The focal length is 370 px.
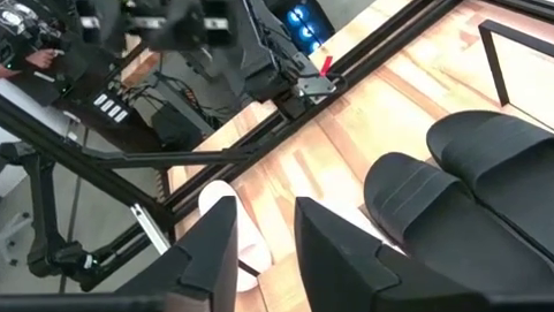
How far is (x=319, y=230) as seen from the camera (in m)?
0.085

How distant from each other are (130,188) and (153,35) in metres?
0.412

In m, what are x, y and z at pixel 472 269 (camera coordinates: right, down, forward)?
(0.181, 0.106, 0.370)

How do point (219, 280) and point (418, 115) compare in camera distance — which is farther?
point (418, 115)

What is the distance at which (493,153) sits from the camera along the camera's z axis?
15.66 inches

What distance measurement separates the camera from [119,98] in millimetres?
1756

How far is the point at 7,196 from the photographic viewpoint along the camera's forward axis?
3883mm

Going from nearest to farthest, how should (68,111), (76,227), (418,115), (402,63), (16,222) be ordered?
(418,115) < (402,63) < (68,111) < (76,227) < (16,222)

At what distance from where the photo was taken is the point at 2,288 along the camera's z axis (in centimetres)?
290.3

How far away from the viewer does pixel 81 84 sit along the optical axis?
1.700 meters

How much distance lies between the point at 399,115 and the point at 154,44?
0.413 m

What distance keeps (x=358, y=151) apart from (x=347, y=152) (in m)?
0.021

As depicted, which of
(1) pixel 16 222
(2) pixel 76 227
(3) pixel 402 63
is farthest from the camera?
(1) pixel 16 222

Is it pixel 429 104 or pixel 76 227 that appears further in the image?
pixel 76 227

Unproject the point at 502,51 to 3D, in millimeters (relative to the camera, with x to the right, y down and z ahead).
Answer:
(337, -158, 592)

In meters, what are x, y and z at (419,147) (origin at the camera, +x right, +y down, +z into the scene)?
(0.209, -0.012, 0.578)

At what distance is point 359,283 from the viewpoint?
6.6cm

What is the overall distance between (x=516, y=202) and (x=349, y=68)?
43.3cm

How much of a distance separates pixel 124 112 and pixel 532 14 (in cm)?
165.6

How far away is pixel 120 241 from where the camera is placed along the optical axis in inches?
33.21

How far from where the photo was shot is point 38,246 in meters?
0.741

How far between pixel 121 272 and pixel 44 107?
1263mm

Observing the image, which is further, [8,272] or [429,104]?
[8,272]
